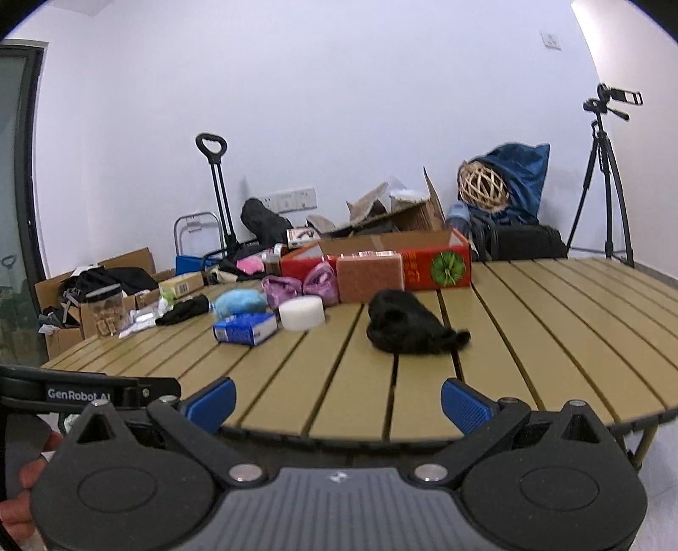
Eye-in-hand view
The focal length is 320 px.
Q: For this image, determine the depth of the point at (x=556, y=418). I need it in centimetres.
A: roughly 6.9 cm
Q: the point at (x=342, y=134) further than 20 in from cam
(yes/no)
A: yes
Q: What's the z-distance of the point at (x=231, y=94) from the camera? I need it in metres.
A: roughly 1.158 m
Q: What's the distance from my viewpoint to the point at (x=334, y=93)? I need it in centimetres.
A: roughly 109.4 cm
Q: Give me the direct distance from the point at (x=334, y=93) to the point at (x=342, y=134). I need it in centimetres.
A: roughly 19.5 cm
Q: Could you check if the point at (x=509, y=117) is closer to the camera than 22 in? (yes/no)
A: no
